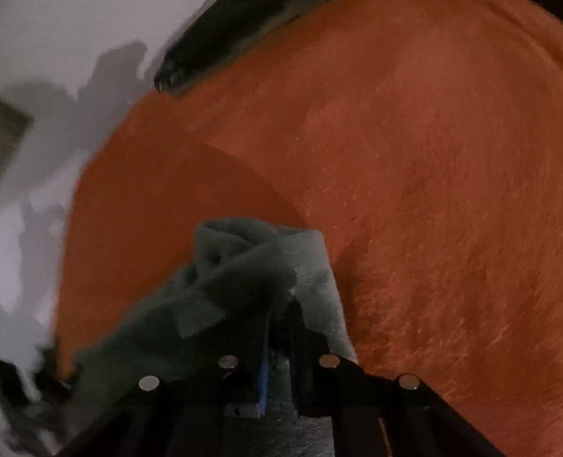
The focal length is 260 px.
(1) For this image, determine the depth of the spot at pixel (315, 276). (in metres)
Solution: Around 0.134 metres.
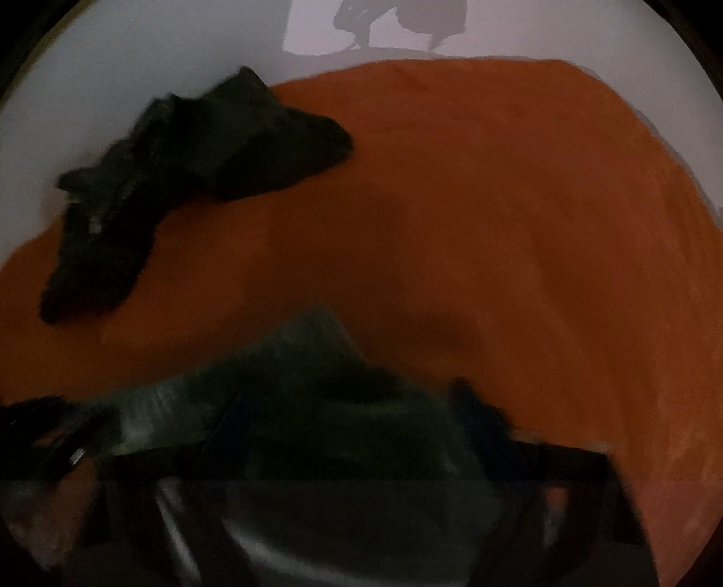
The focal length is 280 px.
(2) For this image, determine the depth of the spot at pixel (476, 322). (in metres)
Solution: Around 0.137 metres.
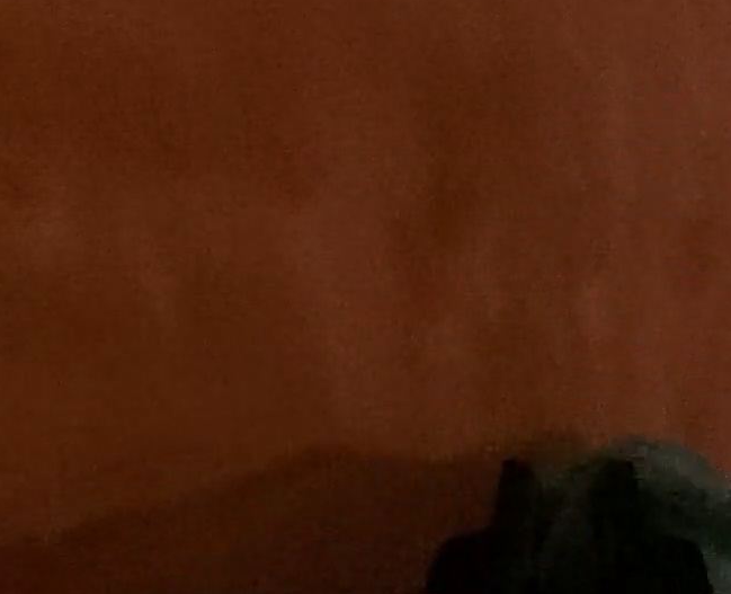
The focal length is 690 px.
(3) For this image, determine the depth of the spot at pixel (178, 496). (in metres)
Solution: Around 0.130 metres.
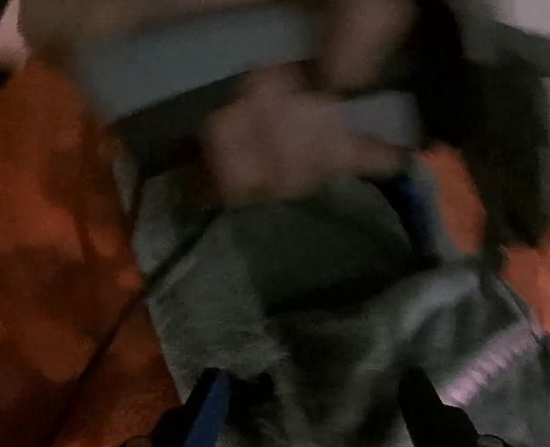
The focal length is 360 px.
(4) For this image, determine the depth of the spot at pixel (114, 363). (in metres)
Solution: Around 0.157 metres.
